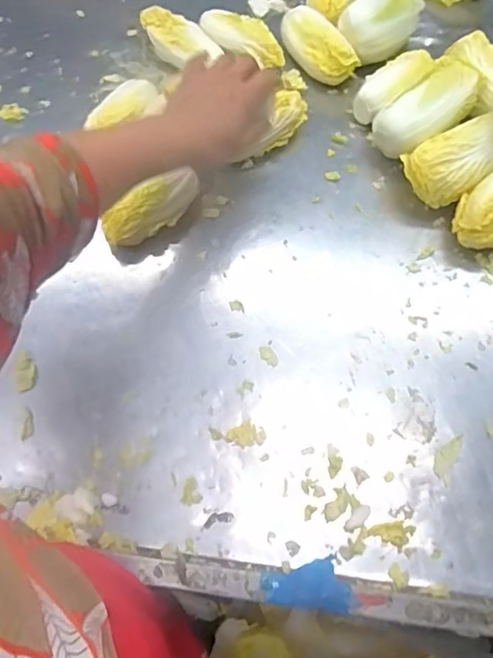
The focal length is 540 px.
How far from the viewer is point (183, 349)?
0.543m

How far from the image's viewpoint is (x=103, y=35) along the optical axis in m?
0.710

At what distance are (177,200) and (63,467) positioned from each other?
0.280 m

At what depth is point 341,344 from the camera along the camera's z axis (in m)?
0.545

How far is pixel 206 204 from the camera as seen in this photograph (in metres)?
0.602

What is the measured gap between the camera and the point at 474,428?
1.672ft

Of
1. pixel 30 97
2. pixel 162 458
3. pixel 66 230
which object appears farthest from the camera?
pixel 30 97

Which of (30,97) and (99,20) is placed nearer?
(30,97)

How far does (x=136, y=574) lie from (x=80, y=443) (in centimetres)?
12.9

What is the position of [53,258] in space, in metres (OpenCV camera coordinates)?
(-0.136, -0.050, 0.389)

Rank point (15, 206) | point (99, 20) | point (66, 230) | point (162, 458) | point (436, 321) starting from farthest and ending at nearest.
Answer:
point (99, 20)
point (436, 321)
point (162, 458)
point (66, 230)
point (15, 206)

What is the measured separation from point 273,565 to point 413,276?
322 mm

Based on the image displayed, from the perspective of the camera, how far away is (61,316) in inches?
21.40

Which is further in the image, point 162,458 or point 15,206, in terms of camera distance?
point 162,458

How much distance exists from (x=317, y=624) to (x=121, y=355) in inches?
24.07

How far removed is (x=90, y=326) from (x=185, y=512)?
0.203m

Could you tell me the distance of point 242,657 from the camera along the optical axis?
879 mm

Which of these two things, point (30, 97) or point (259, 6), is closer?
point (30, 97)

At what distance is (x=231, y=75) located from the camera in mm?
500

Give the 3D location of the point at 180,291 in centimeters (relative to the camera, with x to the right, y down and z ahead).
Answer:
(-6.9, -4.0, 56.8)

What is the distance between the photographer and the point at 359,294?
0.568 m

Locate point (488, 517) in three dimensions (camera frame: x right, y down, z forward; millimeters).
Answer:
(218, 170, 480)

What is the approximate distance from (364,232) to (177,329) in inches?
9.16
